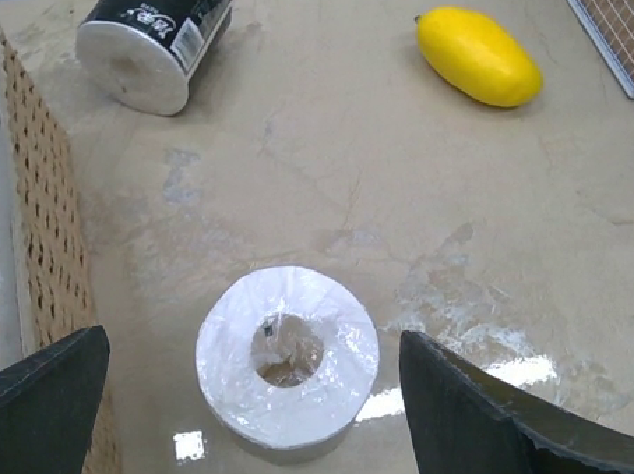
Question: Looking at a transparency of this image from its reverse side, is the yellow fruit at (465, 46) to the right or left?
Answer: left

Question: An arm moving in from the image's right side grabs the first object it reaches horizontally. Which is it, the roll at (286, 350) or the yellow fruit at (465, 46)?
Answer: the yellow fruit

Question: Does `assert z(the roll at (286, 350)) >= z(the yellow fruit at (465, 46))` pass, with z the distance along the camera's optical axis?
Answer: no

